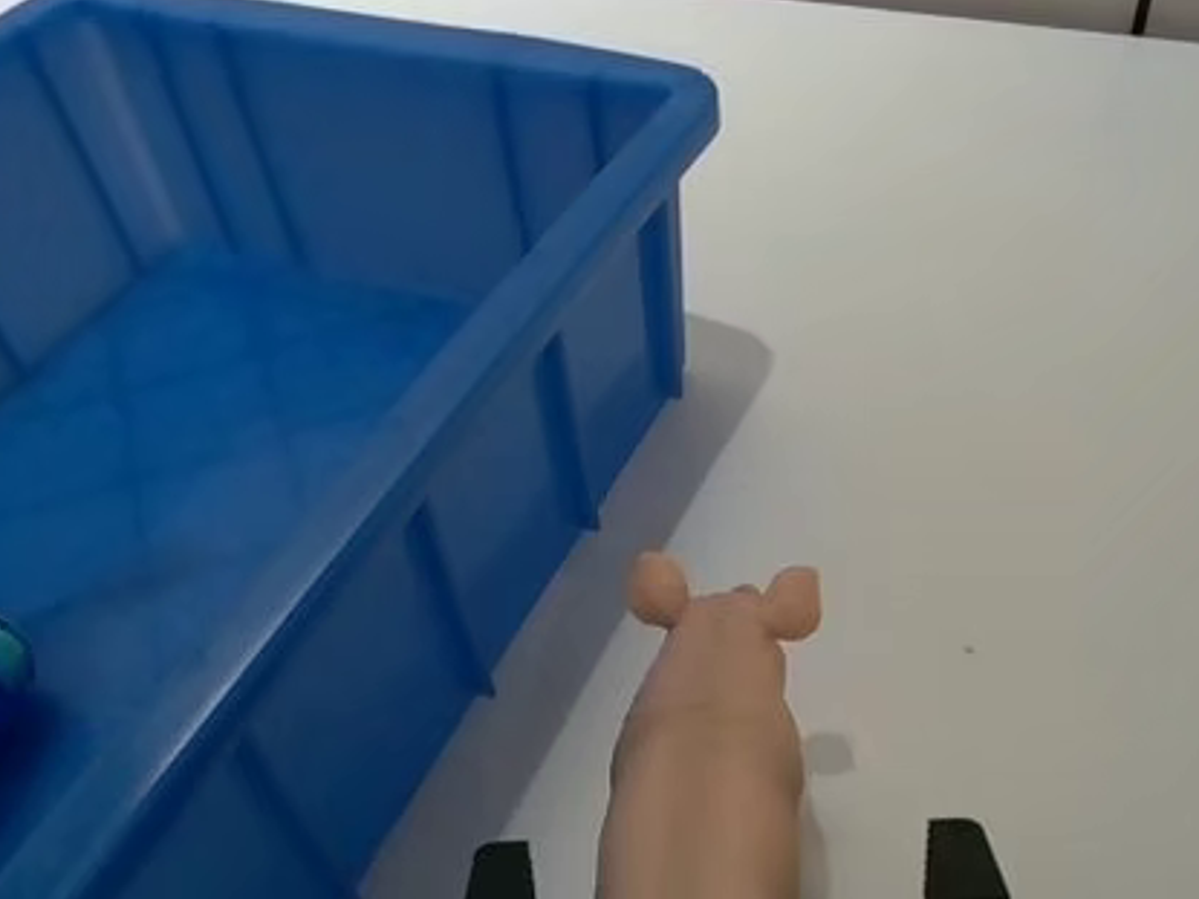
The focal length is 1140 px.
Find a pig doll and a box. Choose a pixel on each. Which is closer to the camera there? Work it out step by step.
Pig doll: at (703, 831), depth: about 15.1 cm
Box: at (671, 137), depth: about 22.2 cm
Compare the depths: 15.1 < 22.2
Closer to the camera: pig doll
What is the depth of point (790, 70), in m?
0.387
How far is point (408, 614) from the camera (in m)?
0.186
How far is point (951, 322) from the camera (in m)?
0.298
